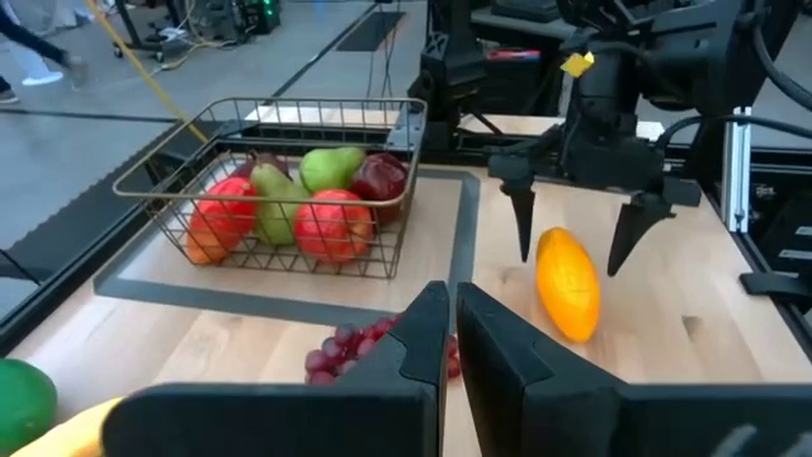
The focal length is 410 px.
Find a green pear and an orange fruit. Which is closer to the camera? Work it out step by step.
Green pear: at (327, 165), depth ≈ 49.5 cm
Orange fruit: at (567, 284), depth ≈ 36.1 cm
Comparison: 36.1 < 49.5
Closer: orange fruit
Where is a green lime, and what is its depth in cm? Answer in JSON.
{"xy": [27, 385], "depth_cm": 30.8}
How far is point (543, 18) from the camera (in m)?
0.956
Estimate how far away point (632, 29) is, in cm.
30.9
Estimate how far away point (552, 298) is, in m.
0.368
